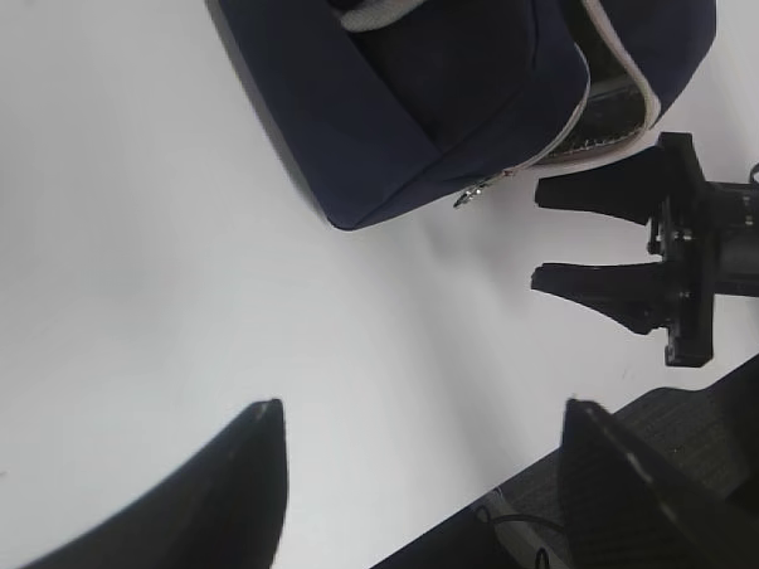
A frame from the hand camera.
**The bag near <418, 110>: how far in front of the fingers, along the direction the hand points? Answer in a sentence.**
Depth-wise, along the approach, the bag near <418, 110> lies in front of the fingers by 0.21 m.

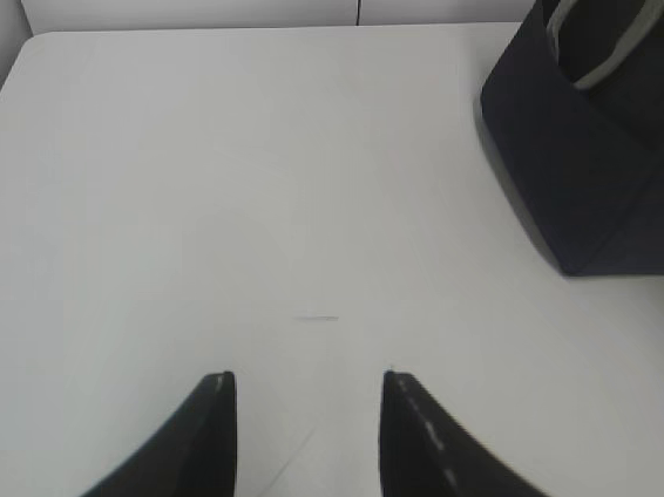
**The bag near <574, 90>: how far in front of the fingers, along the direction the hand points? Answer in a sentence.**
Depth-wise, along the approach, the bag near <574, 90> lies in front of the fingers by 0.33 m.

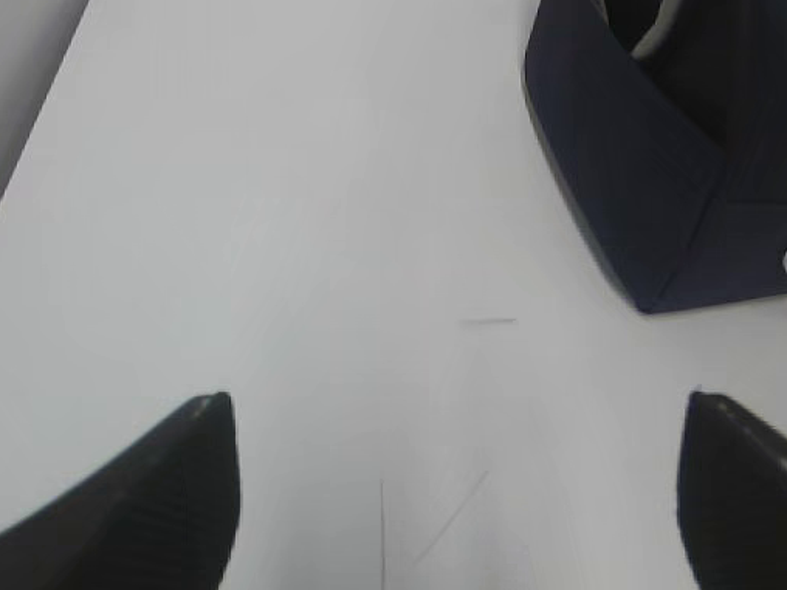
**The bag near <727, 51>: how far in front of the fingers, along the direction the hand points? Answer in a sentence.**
Depth-wise, along the approach, the bag near <727, 51> lies in front of the fingers by 0.22 m.

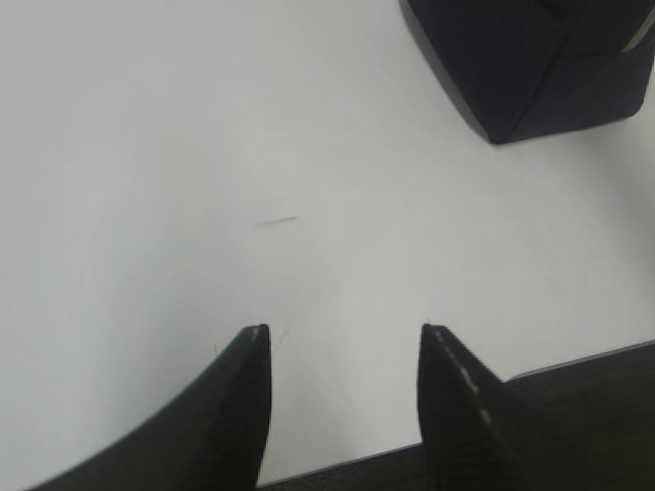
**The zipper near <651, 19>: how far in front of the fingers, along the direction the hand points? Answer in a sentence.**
Depth-wise, along the approach, the zipper near <651, 19> lies in front of the fingers by 0.29 m.

